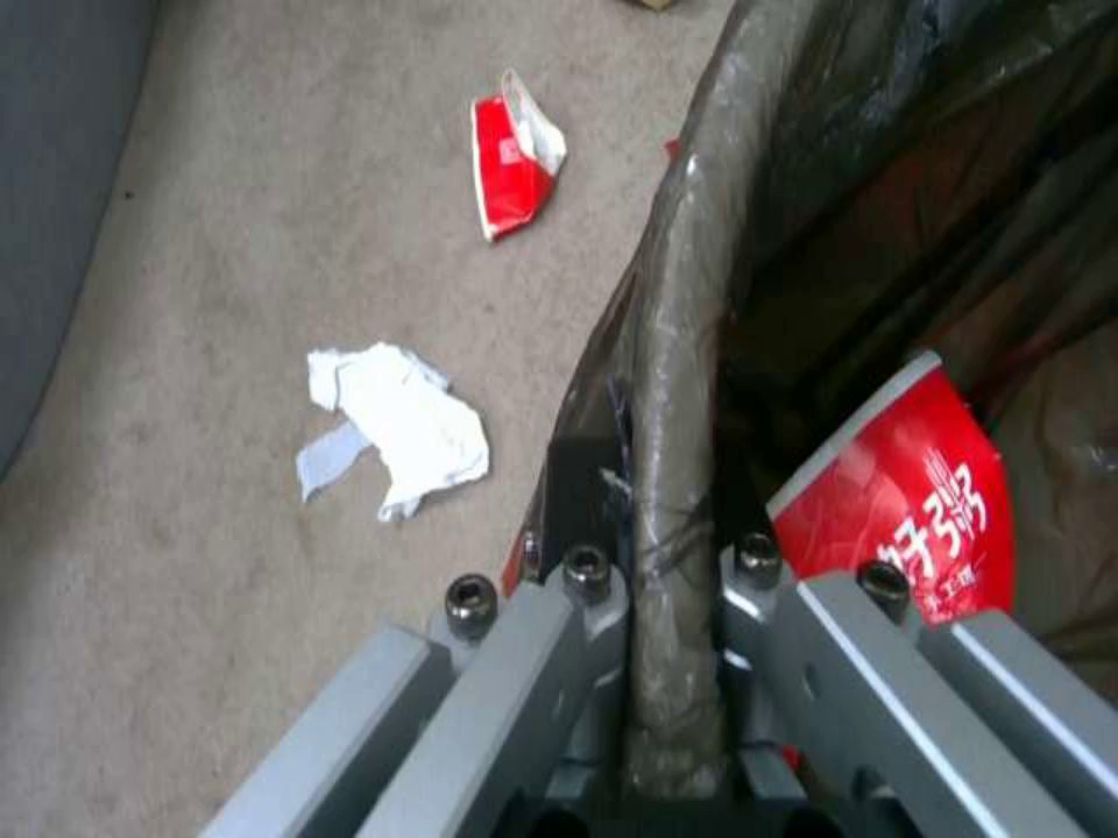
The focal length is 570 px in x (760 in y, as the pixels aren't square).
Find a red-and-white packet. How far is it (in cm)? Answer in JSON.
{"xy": [518, 143], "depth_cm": 62.4}
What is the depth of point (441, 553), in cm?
51.0
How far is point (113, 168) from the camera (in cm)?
77.6
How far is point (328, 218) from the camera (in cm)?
68.5
